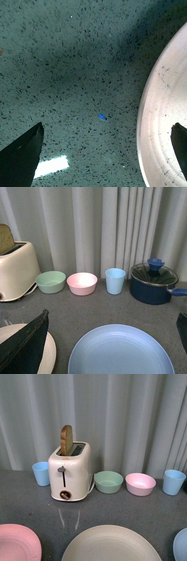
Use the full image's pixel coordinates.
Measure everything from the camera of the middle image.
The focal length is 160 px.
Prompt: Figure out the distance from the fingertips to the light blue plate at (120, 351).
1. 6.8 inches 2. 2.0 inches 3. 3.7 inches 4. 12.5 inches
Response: 4.

